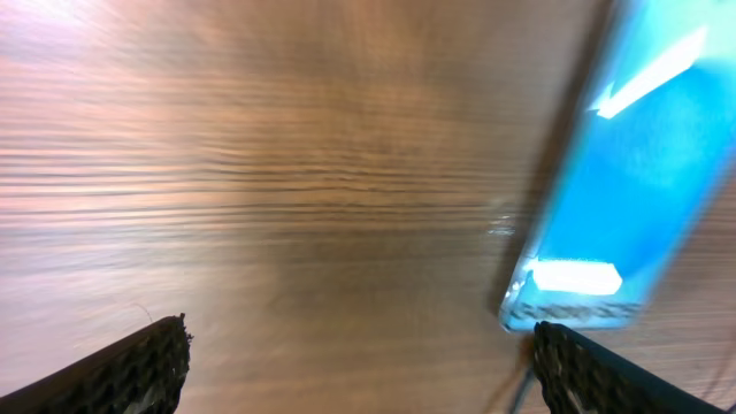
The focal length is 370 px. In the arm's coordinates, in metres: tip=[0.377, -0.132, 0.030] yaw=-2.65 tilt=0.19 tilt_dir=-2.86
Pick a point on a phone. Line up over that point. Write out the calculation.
Phone: pixel (630, 184)
Spot straight below the gripper: (343, 247)
Gap right in the picture ≈ 0.103 m
Gap up in the picture ≈ 0.020 m
Picture right, in the arm's axes = (cos(yaw), sin(yaw)) = (cos(-2.65), sin(-2.65)) = (-0.882, -0.472)
Picture up, in the arm's axes = (-sin(yaw), cos(yaw)) = (0.472, -0.882)
Move = gap right · picture right + gap up · picture up = 0.103 · (-0.882, -0.472) + 0.020 · (0.472, -0.882) = (-0.081, -0.066) m
Target = tip + move = (0.377, -0.132) + (-0.081, -0.066) = (0.296, -0.198) m
Length of the move = √((-0.081)² + (-0.066)²) = 0.104 m
Already lined up (within 0.02 m)? 0.104 ≥ 0.02, so no
